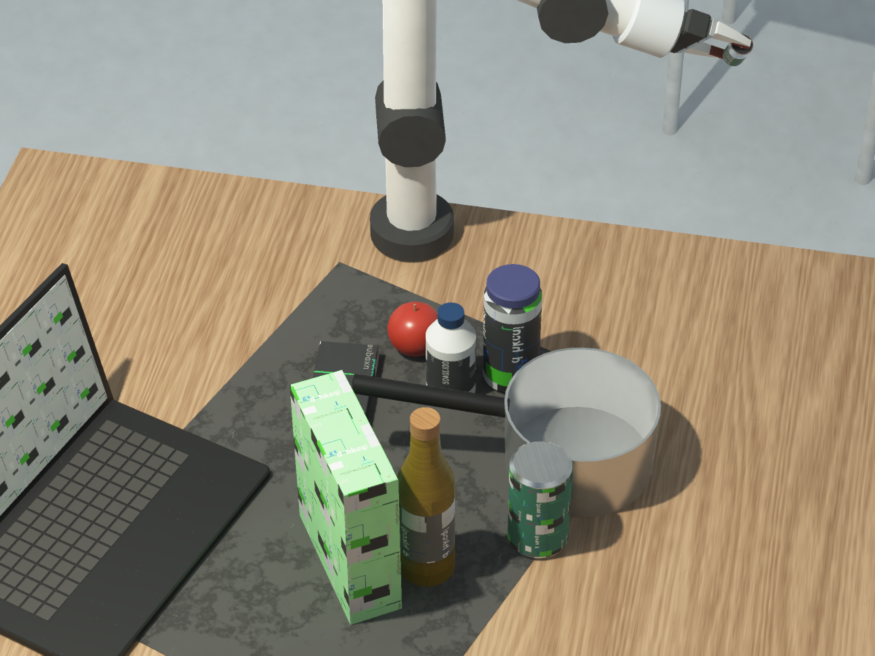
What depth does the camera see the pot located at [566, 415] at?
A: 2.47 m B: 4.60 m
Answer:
A
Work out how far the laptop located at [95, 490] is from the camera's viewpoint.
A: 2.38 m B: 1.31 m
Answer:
A
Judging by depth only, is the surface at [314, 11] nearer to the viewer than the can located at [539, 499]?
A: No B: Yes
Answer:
A
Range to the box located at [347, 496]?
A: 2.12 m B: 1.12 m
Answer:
A
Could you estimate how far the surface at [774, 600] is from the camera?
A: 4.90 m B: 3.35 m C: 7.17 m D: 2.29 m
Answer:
D
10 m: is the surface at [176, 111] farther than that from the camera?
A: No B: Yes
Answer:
A
